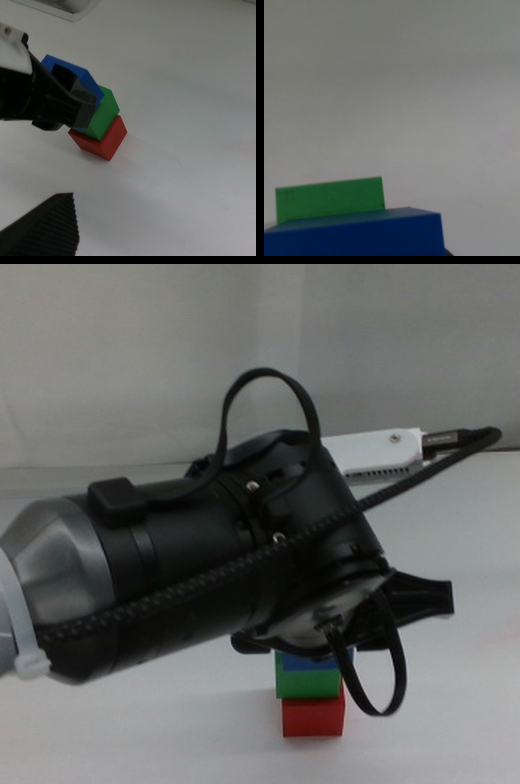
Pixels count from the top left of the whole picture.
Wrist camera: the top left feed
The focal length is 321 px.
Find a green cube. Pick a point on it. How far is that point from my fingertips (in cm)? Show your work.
Where the fingertips would meet: pixel (195, 216), depth ≈ 11.9 cm
Green cube: pixel (102, 113), depth ≈ 40.0 cm
Forward = object depth - fingertip depth = 40.0 - 11.9 = 28.1 cm
Right of the fingertips ≈ -9.8 cm
Down from the fingertips ≈ -5.2 cm
Total distance = √(forward² + right² + down²) = √(28.1² + (-9.8)² + (-5.2)²) = 30.2 cm
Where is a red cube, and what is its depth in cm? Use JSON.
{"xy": [100, 139], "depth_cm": 42.0}
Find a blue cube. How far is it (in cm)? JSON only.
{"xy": [85, 77], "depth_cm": 33.9}
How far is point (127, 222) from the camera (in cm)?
41.1
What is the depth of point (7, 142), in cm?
47.3
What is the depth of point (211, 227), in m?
0.403
